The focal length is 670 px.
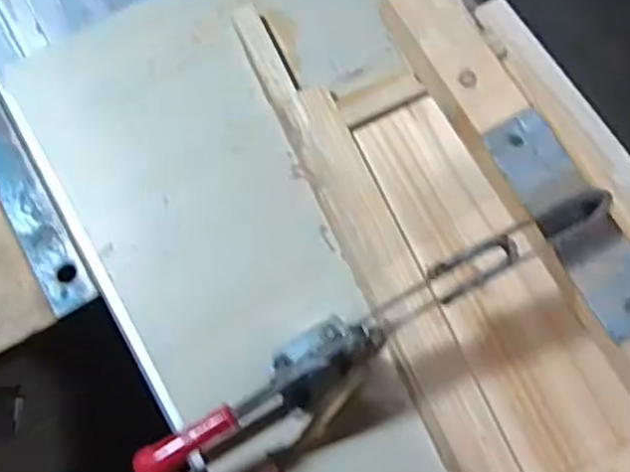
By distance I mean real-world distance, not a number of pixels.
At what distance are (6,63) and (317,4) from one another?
0.944ft

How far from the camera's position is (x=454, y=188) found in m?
0.55

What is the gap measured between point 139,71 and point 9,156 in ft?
0.45

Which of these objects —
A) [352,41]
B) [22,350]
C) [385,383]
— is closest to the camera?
[385,383]

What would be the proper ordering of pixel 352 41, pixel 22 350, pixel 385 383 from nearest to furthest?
1. pixel 385 383
2. pixel 352 41
3. pixel 22 350

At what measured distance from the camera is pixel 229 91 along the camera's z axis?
572mm

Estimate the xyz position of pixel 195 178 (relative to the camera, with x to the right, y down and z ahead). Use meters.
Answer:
(-0.101, -0.049, 0.562)

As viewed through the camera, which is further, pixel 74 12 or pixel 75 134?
pixel 74 12

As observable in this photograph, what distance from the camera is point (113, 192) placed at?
54.6 cm

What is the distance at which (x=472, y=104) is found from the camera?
0.48m

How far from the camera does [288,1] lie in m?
0.61

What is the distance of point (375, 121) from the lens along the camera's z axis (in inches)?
22.29

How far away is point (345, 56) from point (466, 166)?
14.6 cm

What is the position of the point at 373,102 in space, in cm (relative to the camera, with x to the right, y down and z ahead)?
(4.8, -11.1, 57.0)

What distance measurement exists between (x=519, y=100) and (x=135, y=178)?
301 mm

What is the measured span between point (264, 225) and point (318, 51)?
0.535ft

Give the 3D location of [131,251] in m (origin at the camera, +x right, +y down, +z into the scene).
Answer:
(-0.149, 0.013, 0.536)

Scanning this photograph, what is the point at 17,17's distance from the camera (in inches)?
24.19

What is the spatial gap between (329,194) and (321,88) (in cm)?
9.6

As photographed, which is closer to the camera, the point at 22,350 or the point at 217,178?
the point at 217,178

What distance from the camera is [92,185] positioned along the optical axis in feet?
1.80

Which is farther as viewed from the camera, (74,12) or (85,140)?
(74,12)

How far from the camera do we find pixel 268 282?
568 mm
